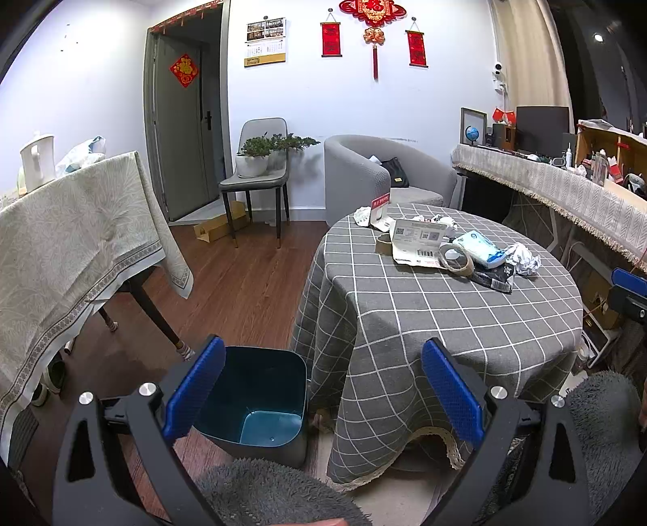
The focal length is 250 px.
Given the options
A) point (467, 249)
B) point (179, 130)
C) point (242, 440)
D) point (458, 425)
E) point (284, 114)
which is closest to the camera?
point (458, 425)

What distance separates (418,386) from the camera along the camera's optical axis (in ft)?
0.78

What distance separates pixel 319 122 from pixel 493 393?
6.141 ft

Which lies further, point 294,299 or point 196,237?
point 196,237

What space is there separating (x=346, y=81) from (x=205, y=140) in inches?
69.41

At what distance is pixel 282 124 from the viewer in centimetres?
155.3

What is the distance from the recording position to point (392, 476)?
0.44 m

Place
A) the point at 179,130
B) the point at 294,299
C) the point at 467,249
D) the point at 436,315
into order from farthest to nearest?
1. the point at 179,130
2. the point at 294,299
3. the point at 467,249
4. the point at 436,315

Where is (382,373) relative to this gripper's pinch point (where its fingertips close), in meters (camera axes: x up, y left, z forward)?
(-0.080, -0.066, 0.118)

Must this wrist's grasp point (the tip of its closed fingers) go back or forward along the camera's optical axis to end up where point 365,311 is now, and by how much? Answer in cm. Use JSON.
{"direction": "forward", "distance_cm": 13.3}

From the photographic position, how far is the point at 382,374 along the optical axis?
0.25m

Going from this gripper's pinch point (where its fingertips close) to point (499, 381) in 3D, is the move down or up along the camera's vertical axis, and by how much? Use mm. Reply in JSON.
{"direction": "down", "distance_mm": 78}

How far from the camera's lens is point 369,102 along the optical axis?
147.4 cm

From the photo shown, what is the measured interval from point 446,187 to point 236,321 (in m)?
1.36

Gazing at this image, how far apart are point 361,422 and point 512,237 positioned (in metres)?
0.49

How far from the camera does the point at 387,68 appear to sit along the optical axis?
1.32 meters

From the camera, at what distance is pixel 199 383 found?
78 mm

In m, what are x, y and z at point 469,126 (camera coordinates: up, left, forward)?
(1.098, -1.145, 1.447)

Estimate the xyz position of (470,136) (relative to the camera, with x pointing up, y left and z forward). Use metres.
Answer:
(0.991, -1.120, 1.438)

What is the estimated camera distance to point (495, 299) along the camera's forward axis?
10.38 inches

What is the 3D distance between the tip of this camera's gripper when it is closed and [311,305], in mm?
337

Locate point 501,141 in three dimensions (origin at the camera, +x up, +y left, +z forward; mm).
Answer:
(955, -1356, 1329)

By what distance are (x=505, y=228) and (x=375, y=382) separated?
0.51 meters

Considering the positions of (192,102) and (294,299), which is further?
(192,102)

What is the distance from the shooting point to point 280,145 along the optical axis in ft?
4.81

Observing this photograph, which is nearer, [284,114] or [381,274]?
[381,274]

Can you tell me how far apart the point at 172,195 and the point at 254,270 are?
1569mm
